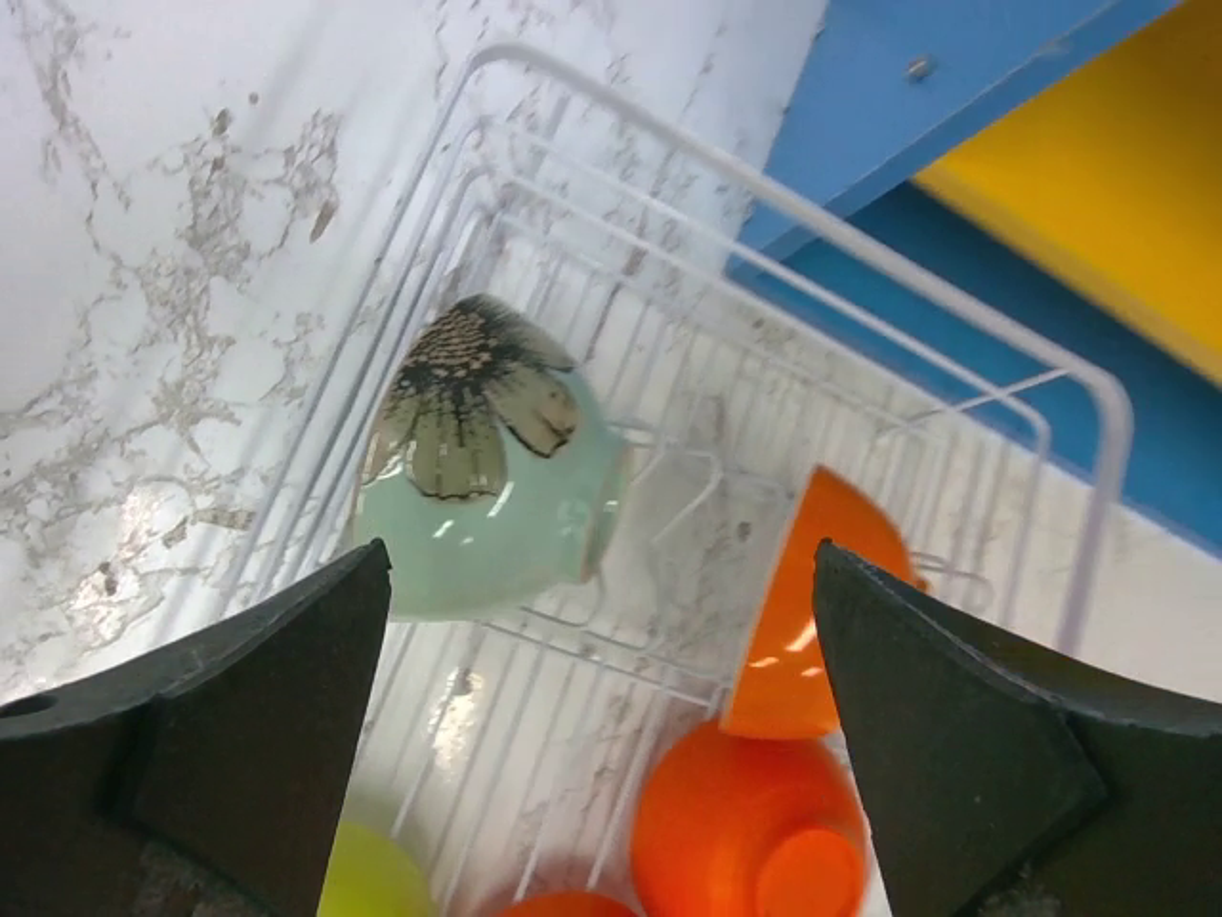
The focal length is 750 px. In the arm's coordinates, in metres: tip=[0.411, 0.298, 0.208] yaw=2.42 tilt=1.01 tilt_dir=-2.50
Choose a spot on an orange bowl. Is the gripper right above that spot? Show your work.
Orange bowl: pixel (749, 830)
Spot straight below the gripper: (518, 560)
Error right in the image ≈ 0.104 m
Error up in the image ≈ -0.109 m
Image right, in the arm's axes = (cos(yaw), sin(yaw)) = (cos(2.42), sin(2.42)) = (-0.751, 0.661)
Image up, in the arm's axes = (-sin(yaw), cos(yaw)) = (-0.661, -0.751)
Move = error right × image right + error up × image up = 0.104 × (-0.751, 0.661) + (-0.109) × (-0.661, -0.751) = (-0.006, 0.151) m
Goal = tip + move = (0.411, 0.298) + (-0.006, 0.151) = (0.405, 0.449) m
Distance to move = √((-0.006)² + 0.151²) = 0.151 m
Lined up (within 0.02 m)? 0.151 ≥ 0.02, so no
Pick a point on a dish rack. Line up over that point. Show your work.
Dish rack: pixel (516, 730)
Spot straight below the gripper: (518, 560)
Error right in the image ≈ 0.023 m
Error up in the image ≈ -0.078 m
Image right, in the arm's axes = (cos(yaw), sin(yaw)) = (cos(2.42), sin(2.42)) = (-0.751, 0.661)
Image up, in the arm's axes = (-sin(yaw), cos(yaw)) = (-0.661, -0.751)
Move = error right × image right + error up × image up = 0.023 × (-0.751, 0.661) + (-0.078) × (-0.661, -0.751) = (0.034, 0.074) m
Goal = tip + move = (0.411, 0.298) + (0.034, 0.074) = (0.445, 0.372) m
Distance to move = √(0.034² + 0.074²) = 0.081 m
Lined up before moving (within 0.02 m)? 0.081 ≥ 0.02, so no
